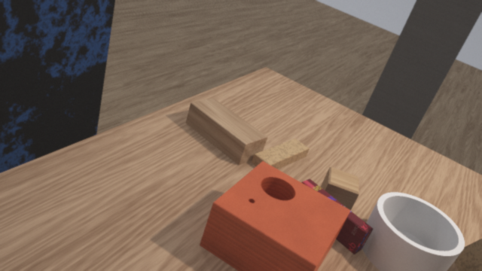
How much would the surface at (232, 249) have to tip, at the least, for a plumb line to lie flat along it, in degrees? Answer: 0 deg
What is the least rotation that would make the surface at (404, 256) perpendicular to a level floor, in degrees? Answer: 1 deg
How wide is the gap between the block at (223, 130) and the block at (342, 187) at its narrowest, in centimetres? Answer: 6.7 cm
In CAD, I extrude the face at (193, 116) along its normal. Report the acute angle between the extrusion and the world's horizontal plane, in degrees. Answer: 0 deg
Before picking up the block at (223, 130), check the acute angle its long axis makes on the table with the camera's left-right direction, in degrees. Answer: 44 deg
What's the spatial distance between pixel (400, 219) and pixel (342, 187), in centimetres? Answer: 6.2 cm
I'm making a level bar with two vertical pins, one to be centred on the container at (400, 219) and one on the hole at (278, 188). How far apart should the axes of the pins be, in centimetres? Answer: 12.4 cm
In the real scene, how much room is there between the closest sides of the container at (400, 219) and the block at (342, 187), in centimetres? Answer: 1.7 cm
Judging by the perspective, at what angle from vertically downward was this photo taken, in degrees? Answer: 61 deg
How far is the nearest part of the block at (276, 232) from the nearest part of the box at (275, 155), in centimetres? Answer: 4.7 cm
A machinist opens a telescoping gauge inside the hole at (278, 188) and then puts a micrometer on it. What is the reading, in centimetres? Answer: 2.8 cm
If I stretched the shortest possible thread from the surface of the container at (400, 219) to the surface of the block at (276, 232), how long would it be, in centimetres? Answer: 2.9 cm
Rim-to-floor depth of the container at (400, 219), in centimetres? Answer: 3.4 cm
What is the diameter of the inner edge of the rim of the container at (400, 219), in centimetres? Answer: 6.4 cm
